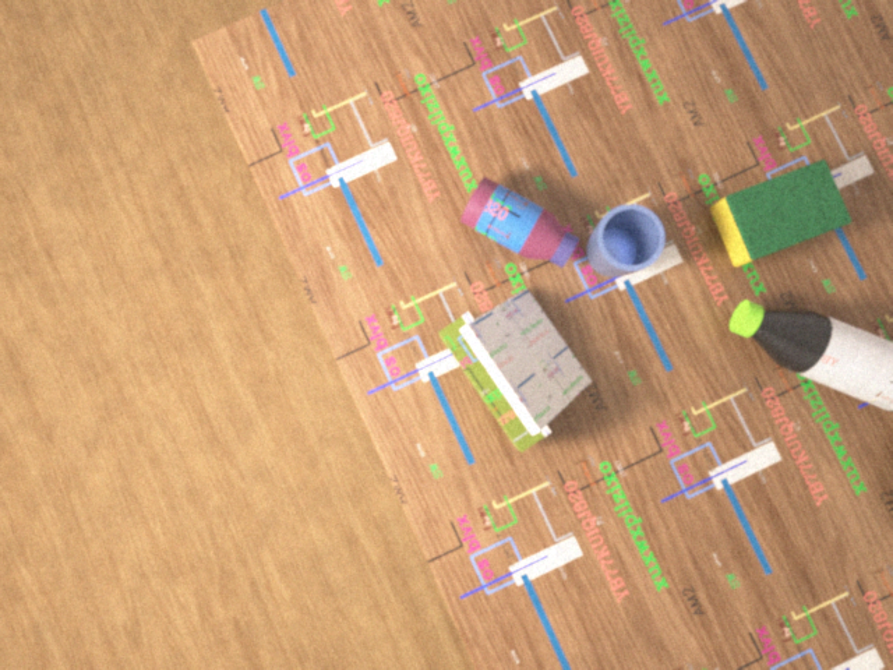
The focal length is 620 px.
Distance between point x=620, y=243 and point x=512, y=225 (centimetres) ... 11.1 centimeters
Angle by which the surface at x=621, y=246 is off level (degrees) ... 0 degrees
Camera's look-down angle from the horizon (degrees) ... 86 degrees
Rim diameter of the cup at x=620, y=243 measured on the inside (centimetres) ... 4.8 centimeters
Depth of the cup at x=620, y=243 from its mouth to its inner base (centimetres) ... 5.3 centimeters
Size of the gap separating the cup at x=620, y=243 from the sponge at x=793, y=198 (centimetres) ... 7.2 centimeters
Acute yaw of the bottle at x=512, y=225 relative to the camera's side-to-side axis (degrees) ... 29 degrees
